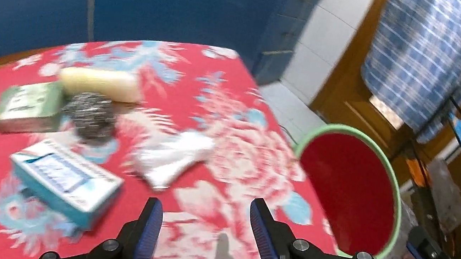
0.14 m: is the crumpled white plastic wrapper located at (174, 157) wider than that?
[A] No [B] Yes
A
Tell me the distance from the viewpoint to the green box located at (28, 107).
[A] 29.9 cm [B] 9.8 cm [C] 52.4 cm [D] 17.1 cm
D
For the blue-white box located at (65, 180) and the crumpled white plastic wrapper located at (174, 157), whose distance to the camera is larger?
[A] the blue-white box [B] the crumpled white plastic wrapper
B
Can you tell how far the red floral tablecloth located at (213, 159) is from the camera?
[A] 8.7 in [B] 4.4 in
A
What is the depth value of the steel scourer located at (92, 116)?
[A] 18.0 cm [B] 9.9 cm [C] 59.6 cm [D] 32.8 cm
A
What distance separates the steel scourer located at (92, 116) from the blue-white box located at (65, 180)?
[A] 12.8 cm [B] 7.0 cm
B
